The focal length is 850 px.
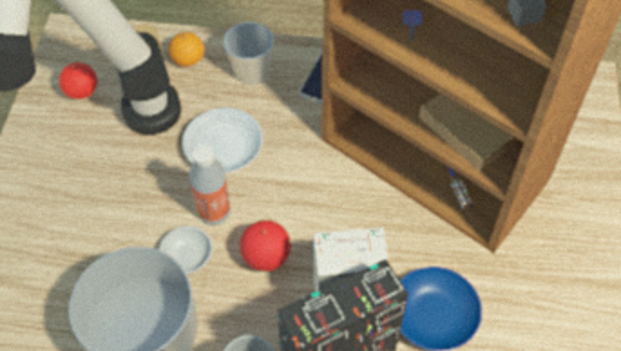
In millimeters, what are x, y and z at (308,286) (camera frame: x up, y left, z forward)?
(-169, 2, 1302)

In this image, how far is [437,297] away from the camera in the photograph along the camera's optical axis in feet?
4.224

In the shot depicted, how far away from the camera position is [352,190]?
4.572ft

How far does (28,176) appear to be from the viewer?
1.411 m

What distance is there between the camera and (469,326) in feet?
4.104

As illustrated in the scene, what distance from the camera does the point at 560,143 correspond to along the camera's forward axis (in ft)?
4.149

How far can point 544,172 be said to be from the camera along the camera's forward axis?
129.2 centimetres

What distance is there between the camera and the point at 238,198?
4.550ft

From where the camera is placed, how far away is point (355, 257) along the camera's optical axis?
116.1 cm

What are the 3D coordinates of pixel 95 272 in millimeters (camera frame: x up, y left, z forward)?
(-139, 311, 1231)

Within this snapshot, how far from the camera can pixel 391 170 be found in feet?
4.589

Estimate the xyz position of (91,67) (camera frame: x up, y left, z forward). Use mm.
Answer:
(189, 385, 1477)
